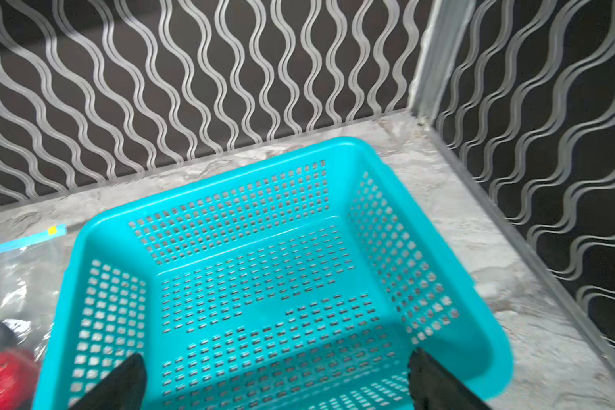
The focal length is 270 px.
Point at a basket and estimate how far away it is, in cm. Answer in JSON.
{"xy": [220, 184], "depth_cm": 31.5}
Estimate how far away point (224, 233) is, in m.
0.36
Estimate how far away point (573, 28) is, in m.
0.27
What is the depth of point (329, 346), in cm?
29.5
